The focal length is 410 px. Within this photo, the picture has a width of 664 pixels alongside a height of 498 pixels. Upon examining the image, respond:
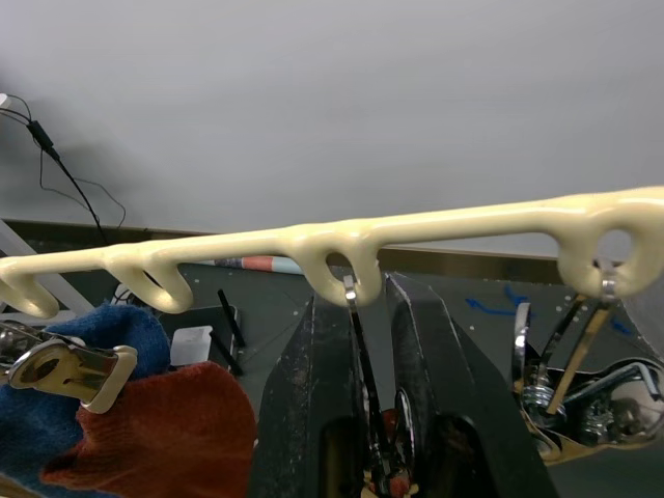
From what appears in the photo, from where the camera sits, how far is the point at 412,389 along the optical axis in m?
0.069

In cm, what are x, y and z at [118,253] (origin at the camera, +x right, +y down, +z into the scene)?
(-4.5, 0.1, 8.4)

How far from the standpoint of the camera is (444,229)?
0.071 m

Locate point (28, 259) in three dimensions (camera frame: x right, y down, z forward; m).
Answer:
(-0.070, 0.003, 0.092)

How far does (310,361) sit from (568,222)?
48 millimetres

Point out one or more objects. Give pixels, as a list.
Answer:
- blue sock [62, 406]

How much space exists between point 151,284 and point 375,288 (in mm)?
48

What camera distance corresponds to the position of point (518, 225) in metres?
0.067

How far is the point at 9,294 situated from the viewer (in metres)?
0.095

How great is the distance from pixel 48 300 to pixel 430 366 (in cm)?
9.2

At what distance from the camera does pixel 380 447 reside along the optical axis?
74 millimetres

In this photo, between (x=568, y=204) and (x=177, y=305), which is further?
(x=177, y=305)

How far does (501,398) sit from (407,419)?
0.055 ft

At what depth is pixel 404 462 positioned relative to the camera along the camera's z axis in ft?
0.230

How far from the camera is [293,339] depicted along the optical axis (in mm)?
74

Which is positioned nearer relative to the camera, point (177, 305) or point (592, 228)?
point (592, 228)

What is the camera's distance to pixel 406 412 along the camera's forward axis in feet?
0.233
